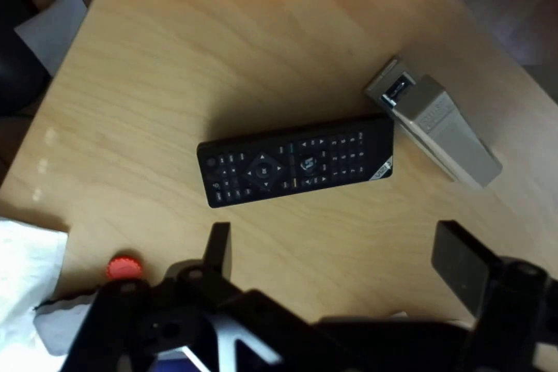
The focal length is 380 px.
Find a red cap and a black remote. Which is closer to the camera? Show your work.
Red cap: pixel (124, 269), depth ≈ 35.6 cm
Black remote: pixel (297, 160), depth ≈ 29.8 cm
Compare the depths: 29.8 < 35.6
Closer to the camera: black remote
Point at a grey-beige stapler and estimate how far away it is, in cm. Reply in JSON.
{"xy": [447, 129], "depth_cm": 28.0}
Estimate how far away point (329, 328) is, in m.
0.093
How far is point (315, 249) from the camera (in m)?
0.381
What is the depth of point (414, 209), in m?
0.374
